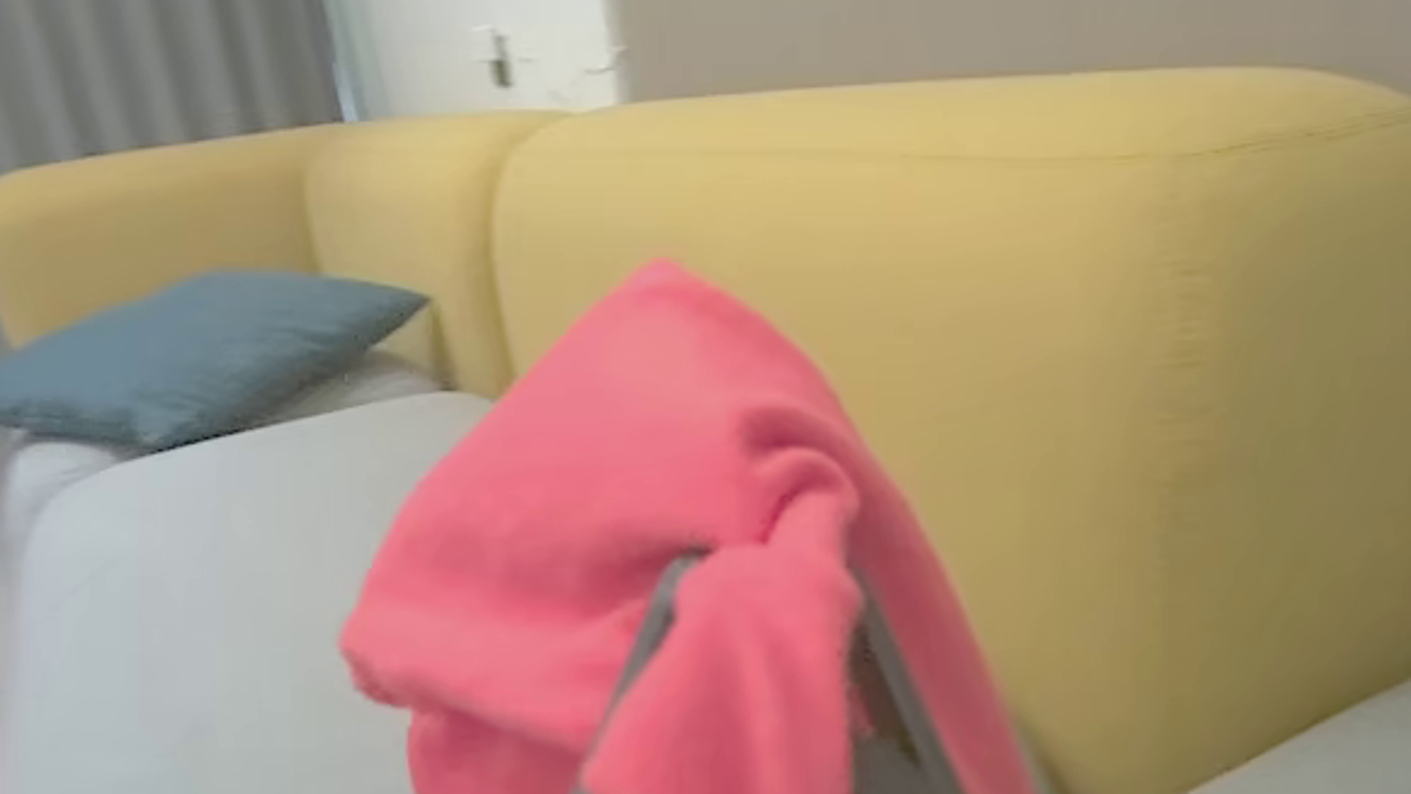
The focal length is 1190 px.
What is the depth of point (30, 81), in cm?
306.5
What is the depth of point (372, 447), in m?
1.304
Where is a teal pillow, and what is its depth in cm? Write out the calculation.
Pixel: (161, 375)
Edge pixels: (18, 429), (385, 287)
Span in pixels = sqrt((385 - 18)^2 + (429 - 287)^2) = 394 px
Actual span ≈ 50.9 cm
Depth = focal length * actual span / span in pixels = 1190 * 50.9 / 394 = 153.7 cm
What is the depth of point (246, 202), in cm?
254.8
